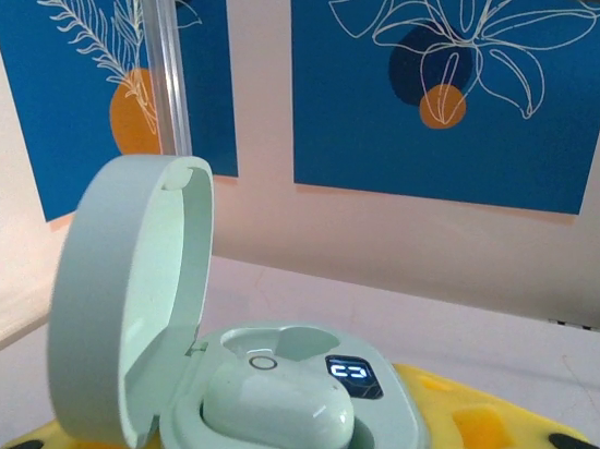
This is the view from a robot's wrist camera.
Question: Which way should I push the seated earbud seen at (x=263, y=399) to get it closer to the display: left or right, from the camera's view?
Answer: Right

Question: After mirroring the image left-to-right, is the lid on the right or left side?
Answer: Right

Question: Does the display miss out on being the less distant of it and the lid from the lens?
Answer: Yes

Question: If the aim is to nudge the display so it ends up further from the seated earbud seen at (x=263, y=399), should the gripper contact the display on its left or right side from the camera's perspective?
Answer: Left

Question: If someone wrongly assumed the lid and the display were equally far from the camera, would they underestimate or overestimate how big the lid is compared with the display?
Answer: Overestimate

